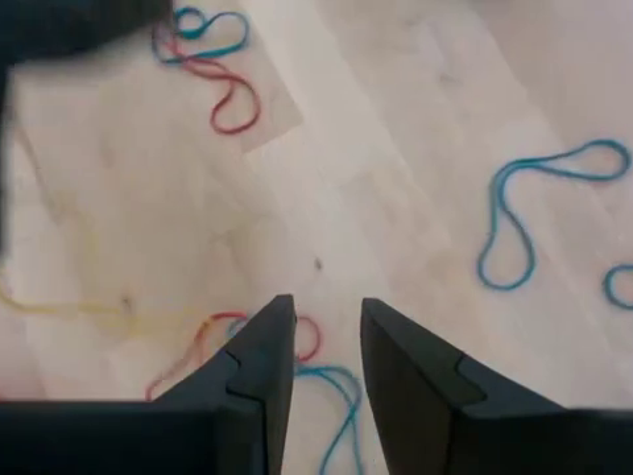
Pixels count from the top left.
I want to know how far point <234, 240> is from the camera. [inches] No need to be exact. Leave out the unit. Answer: 11
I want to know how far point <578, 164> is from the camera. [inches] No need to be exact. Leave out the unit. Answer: 11
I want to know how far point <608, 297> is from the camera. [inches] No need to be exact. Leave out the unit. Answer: 10
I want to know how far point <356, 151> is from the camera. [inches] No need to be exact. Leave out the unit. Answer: 11
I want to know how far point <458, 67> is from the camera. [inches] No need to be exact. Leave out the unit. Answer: 12
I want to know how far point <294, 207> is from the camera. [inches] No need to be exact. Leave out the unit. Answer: 11
